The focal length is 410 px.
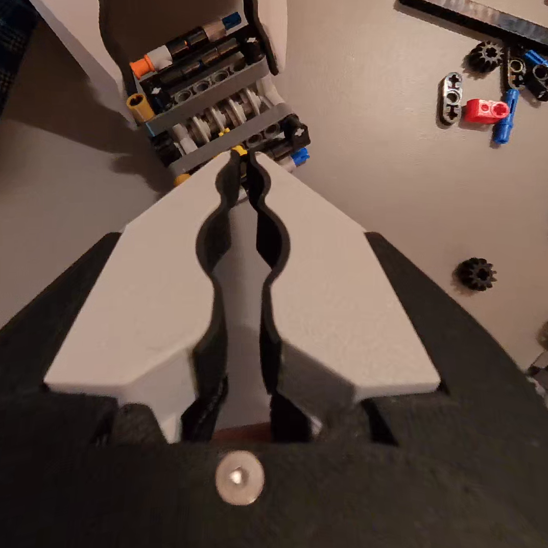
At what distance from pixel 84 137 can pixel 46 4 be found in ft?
0.204

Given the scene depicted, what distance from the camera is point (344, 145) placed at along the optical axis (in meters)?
0.176

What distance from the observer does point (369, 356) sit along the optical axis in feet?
0.241

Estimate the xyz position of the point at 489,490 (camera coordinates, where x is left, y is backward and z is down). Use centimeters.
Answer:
(-2.7, -6.1, 2.6)

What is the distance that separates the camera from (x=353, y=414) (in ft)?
0.215

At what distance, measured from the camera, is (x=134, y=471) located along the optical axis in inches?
2.15

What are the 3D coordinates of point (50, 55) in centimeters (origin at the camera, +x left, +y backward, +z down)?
(10.3, -16.6, -10.1)

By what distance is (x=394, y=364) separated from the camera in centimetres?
7.3

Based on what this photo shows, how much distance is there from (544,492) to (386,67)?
16.7 centimetres

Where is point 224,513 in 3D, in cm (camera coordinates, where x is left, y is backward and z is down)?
(0.6, -5.3, 2.6)

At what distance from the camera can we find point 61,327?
7.3 centimetres

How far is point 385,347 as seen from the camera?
0.075m

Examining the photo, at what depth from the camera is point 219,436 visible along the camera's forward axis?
0.179 meters

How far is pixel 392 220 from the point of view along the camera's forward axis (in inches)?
7.04
